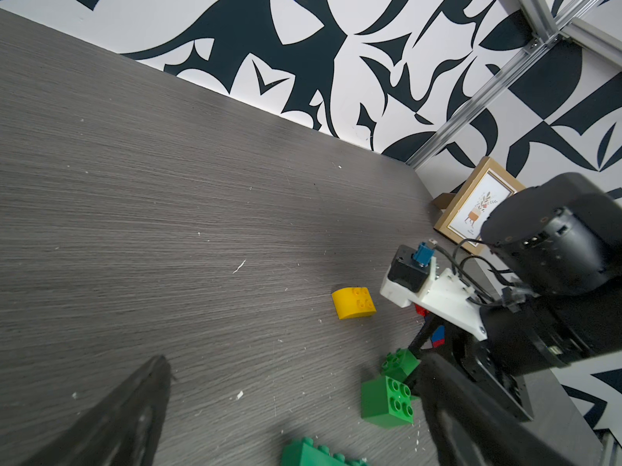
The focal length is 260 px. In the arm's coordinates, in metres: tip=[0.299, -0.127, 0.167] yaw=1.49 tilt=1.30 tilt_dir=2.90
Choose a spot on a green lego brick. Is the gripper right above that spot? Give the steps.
Green lego brick: at (385, 395)
Where the gripper would land: (183, 437)
Offset right in the picture ≈ 0.178 m
Offset up in the picture ≈ 0.039 m
Picture right, in the arm's axes = (cos(yaw), sin(yaw)) = (cos(1.49), sin(1.49)) = (0.081, 0.997)
Picture up, in the arm's axes = (-sin(yaw), cos(yaw)) = (-0.997, 0.081)
Move = offset right · picture right + offset up · picture up = 0.178 · (0.081, 0.997) + 0.039 · (-0.997, 0.081) = (-0.024, 0.181) m
Target = tip + move = (0.299, -0.127) + (-0.024, 0.181) = (0.275, 0.054) m
Length of the move = √((-0.024)² + 0.181²) = 0.183 m
Lined up (within 0.02 m)? 0.183 ≥ 0.02, so no
